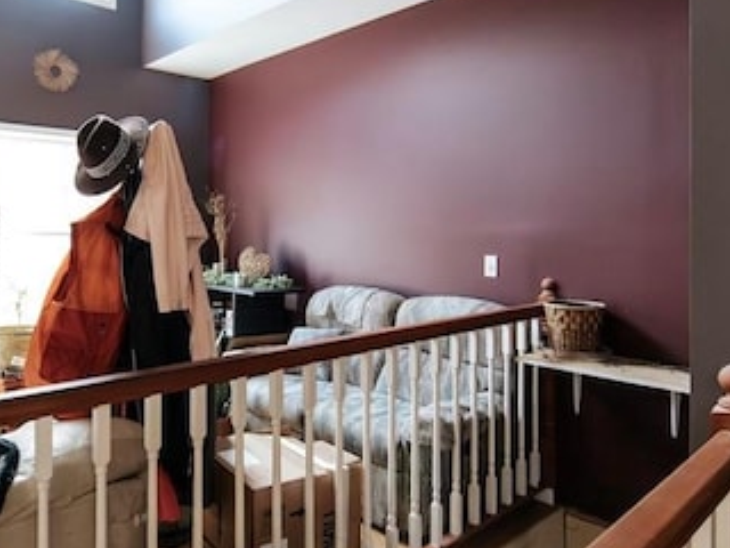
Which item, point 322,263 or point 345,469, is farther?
point 322,263

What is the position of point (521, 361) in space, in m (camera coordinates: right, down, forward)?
(0.65, 0.37, 2.92)

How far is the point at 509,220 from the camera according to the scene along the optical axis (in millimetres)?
3488

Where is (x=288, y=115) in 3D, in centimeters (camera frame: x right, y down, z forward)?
(-60, -121, 469)

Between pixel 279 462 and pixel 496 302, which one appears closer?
pixel 279 462

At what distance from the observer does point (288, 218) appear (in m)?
4.77

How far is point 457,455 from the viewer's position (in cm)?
260

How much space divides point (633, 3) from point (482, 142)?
37.3 inches

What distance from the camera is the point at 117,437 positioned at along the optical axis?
166 centimetres

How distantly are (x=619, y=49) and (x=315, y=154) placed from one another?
210cm

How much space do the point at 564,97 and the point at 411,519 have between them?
2.10 metres

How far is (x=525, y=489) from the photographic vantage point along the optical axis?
10.1 feet

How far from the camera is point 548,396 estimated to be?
3165 mm

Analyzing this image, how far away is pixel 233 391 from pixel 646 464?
6.95ft

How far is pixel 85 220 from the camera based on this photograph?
1.82 metres

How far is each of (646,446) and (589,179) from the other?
122 centimetres

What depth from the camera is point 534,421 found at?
3.06 meters

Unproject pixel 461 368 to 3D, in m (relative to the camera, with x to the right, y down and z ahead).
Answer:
(0.38, 0.38, 2.78)

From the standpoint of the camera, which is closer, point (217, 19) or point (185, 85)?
point (217, 19)

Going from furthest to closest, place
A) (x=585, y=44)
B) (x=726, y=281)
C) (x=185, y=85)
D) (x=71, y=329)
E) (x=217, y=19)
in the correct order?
(x=185, y=85), (x=217, y=19), (x=585, y=44), (x=71, y=329), (x=726, y=281)

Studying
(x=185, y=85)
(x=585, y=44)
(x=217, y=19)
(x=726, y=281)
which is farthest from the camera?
(x=185, y=85)

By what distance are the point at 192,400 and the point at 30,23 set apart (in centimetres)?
396

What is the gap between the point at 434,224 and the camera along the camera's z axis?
382cm
